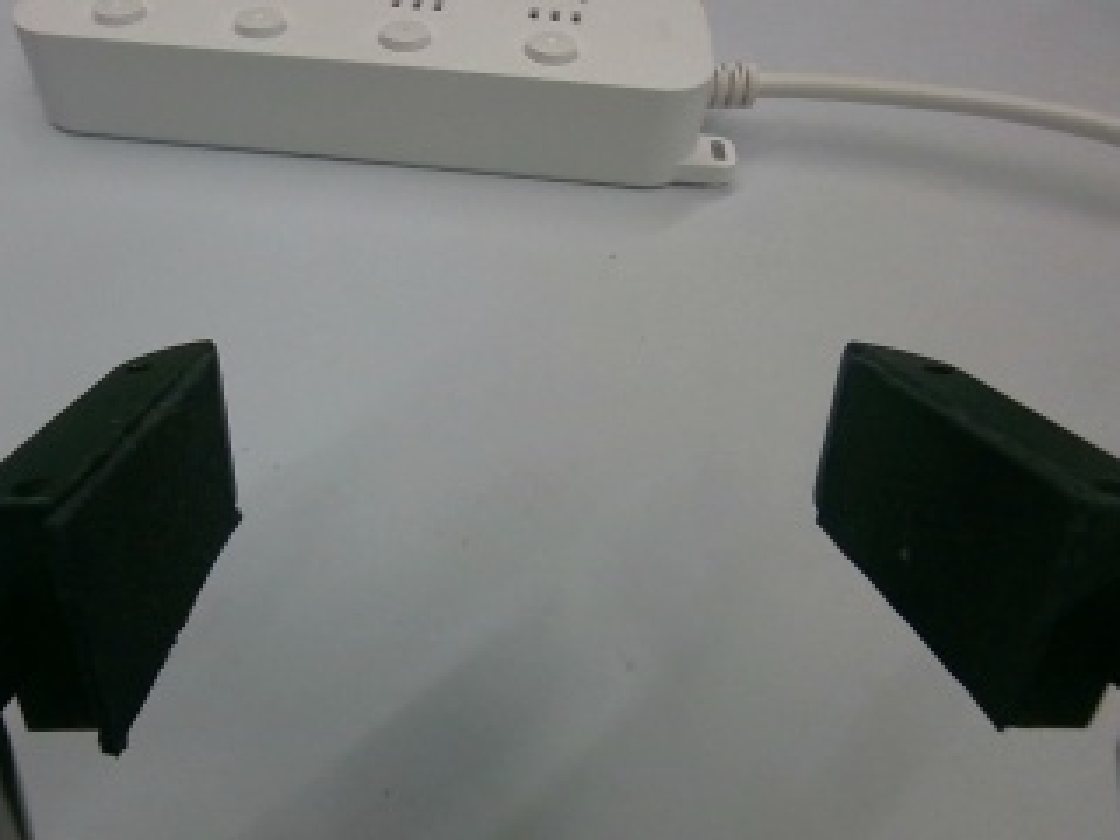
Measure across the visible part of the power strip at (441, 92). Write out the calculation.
Actual size ≈ 19.1 cm
Edges: (40, 92), (705, 92)
Size in pixels = 705 − 40 = 665 px
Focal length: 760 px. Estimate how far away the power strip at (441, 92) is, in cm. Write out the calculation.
Distance from the camera = focal length × actual size ÷ size in pixels = 760 × 19.1 ÷ 665 = 21.8 cm
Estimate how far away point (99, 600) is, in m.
0.07
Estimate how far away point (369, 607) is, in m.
0.14
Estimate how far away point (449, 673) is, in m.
0.13
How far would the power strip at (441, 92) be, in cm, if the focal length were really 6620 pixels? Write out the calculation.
Distance from the camera = focal length × actual size ÷ size in pixels = 6620 × 19.1 ÷ 665 = 190.1 cm
